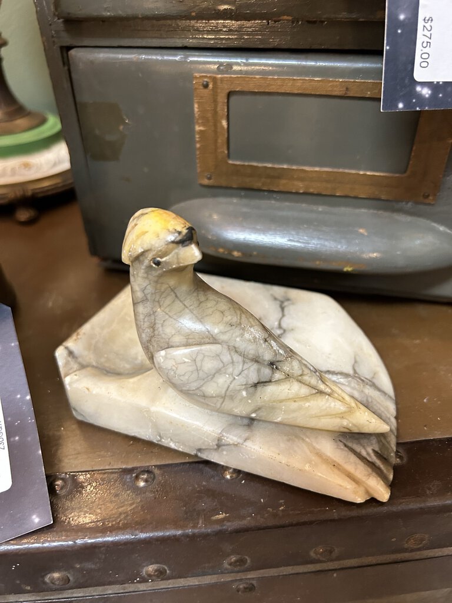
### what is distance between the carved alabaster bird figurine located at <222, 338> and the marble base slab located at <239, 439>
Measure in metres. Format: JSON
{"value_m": 0.039}

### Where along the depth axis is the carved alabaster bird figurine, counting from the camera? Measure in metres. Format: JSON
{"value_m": 0.218}

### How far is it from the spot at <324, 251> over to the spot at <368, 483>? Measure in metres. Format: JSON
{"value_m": 0.097}

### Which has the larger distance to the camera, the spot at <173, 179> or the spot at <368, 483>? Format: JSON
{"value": "spot at <173, 179>"}

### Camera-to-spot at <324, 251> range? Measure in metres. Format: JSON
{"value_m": 0.275}

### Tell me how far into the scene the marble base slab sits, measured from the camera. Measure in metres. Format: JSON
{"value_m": 0.232}

